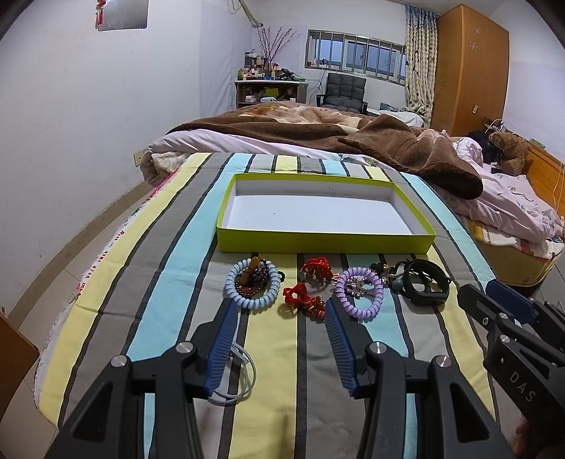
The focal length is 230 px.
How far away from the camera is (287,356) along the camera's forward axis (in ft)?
0.541

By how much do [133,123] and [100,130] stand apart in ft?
0.858

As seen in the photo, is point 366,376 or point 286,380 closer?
point 366,376

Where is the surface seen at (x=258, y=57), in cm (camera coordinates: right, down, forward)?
(-27.3, -208.0, 219.5)

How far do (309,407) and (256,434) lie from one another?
0.044m

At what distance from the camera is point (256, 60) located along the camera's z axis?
2.211 metres

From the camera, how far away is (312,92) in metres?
2.398

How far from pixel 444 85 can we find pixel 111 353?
2717 mm

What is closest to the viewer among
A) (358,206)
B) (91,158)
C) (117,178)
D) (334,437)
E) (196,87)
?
(334,437)

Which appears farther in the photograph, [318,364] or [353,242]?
[353,242]

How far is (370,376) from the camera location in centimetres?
6.3

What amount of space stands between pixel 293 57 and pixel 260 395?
9.900 ft

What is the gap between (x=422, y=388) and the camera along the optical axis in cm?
5.7

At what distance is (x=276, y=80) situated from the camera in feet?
7.013

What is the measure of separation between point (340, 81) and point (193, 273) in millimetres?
2685

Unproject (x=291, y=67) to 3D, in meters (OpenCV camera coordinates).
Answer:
(0.109, -1.954, 2.281)

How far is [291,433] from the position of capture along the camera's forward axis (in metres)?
0.111

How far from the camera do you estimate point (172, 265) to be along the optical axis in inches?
9.19

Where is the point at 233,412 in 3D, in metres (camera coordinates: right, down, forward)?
(-0.035, 0.128, 0.122)

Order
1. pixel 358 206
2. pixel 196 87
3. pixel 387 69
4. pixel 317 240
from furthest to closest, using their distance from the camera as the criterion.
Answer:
pixel 387 69, pixel 196 87, pixel 358 206, pixel 317 240

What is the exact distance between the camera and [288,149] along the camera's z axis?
2.176ft

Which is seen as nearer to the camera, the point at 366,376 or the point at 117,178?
the point at 366,376

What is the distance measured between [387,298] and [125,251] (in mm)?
313
